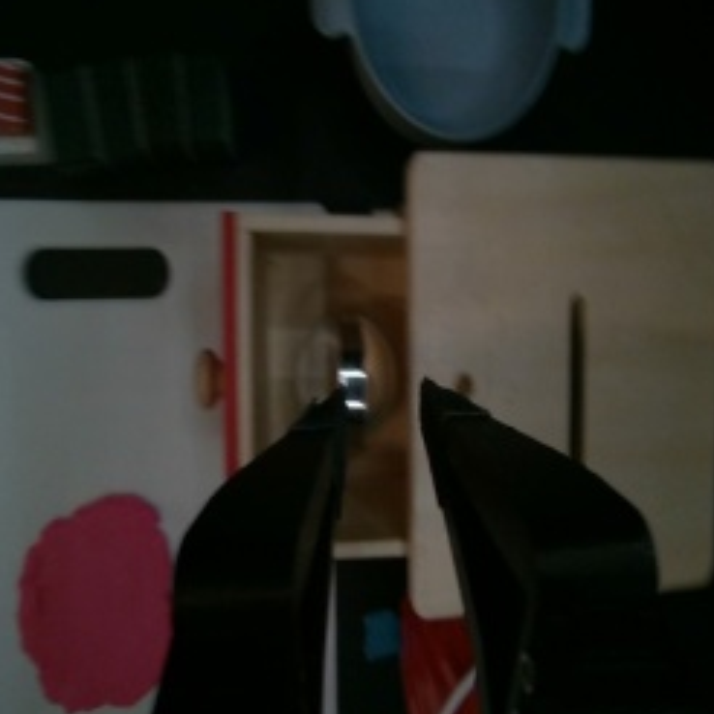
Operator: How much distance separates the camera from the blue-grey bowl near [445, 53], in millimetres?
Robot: 308mm
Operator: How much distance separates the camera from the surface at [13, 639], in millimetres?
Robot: 271mm
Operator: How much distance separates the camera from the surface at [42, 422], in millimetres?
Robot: 272mm
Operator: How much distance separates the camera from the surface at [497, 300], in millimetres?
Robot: 196mm
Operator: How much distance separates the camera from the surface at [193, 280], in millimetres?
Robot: 284mm
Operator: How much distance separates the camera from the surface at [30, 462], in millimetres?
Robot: 271mm
